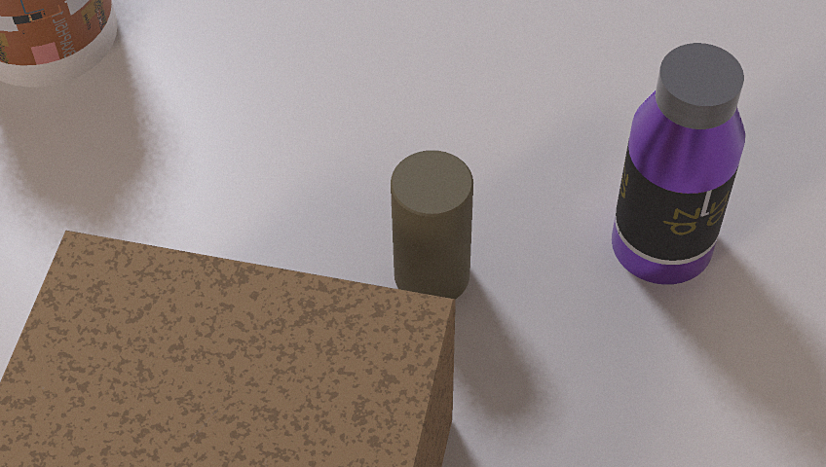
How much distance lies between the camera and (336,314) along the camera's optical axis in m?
0.48

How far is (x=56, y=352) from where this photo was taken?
47.0 centimetres

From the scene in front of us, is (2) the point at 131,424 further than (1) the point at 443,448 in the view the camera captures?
No

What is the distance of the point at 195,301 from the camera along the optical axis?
0.48m

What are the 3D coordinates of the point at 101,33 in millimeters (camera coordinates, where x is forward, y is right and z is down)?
(653, -142, -91)

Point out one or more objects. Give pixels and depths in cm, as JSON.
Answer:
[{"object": "bottle", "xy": [680, 166], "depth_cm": 52.6}]

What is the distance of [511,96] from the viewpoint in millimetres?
647

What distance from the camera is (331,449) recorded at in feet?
1.48

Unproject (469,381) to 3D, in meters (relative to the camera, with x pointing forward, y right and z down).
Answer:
(0.564, 0.022, 0.059)

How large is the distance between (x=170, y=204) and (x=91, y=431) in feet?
0.58

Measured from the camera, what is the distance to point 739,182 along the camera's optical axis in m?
0.62

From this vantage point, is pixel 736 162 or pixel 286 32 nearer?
pixel 736 162

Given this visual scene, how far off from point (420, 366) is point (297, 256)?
0.15 m

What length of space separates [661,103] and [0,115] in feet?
0.99

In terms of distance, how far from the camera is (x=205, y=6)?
681 millimetres

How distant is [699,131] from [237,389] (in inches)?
7.51

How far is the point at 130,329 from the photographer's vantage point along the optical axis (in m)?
0.47

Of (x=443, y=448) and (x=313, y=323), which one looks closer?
(x=313, y=323)
